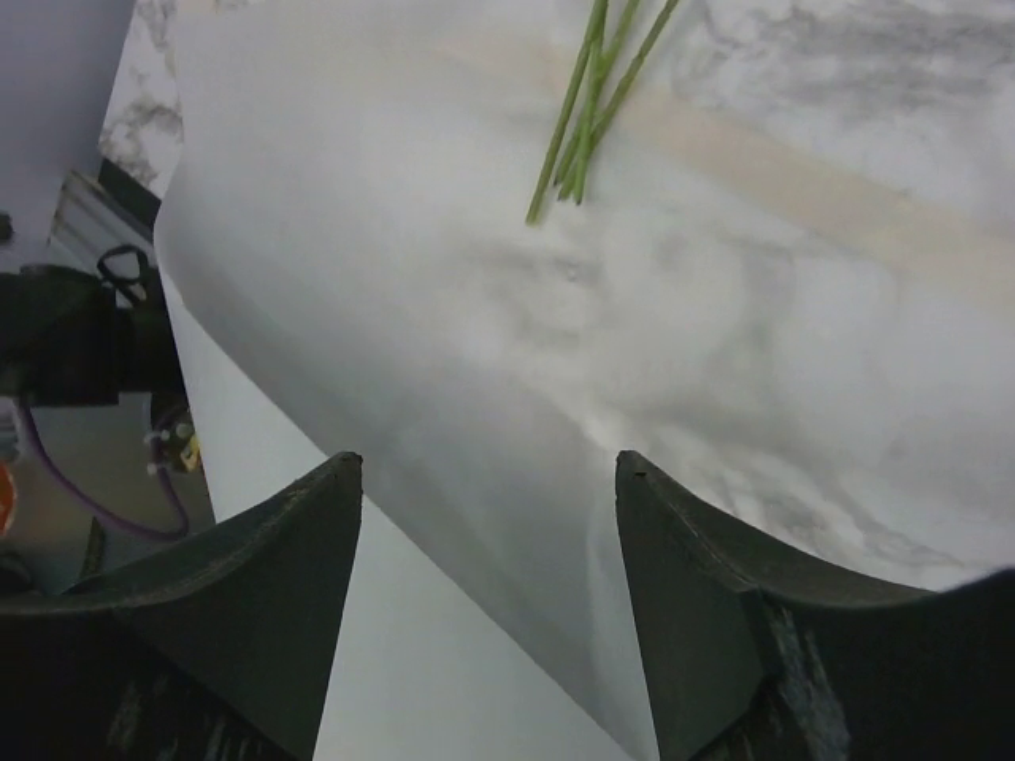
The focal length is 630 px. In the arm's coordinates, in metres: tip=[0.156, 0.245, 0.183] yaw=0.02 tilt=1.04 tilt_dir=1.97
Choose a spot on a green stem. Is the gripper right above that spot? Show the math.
Green stem: pixel (544, 183)
Spot straight below the gripper: (690, 443)
Gap right in the picture ≈ -0.072 m
Gap up in the picture ≈ 0.136 m
Picture right, in the arm's axes = (cos(yaw), sin(yaw)) = (cos(0.02), sin(0.02)) = (1.000, 0.020)
Picture up, in the arm's axes = (-sin(yaw), cos(yaw)) = (-0.020, 1.000)
Move = gap right × picture right + gap up × picture up = -0.072 × (1.000, 0.020) + 0.136 × (-0.020, 1.000) = (-0.075, 0.135) m
New position = tip + move = (0.156, 0.245) + (-0.075, 0.135) = (0.081, 0.380) m
Length of the move = √((-0.075)² + 0.135²) = 0.154 m
Lined up (within 0.02 m)? 0.154 ≥ 0.02, so no
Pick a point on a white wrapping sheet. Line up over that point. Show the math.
White wrapping sheet: pixel (723, 328)
Spot straight below the gripper: (690, 443)
Gap right in the picture ≈ 0.017 m
Gap up in the picture ≈ 0.052 m
Picture right, in the arm's axes = (cos(yaw), sin(yaw)) = (cos(0.02), sin(0.02)) = (1.000, 0.020)
Picture up, in the arm's axes = (-sin(yaw), cos(yaw)) = (-0.020, 1.000)
Move = gap right × picture right + gap up × picture up = 0.017 × (1.000, 0.020) + 0.052 × (-0.020, 1.000) = (0.016, 0.052) m
New position = tip + move = (0.156, 0.245) + (0.016, 0.052) = (0.172, 0.297) m
Length of the move = √(0.016² + 0.052²) = 0.054 m
Lined up already (within 0.02 m)? 0.054 ≥ 0.02, so no
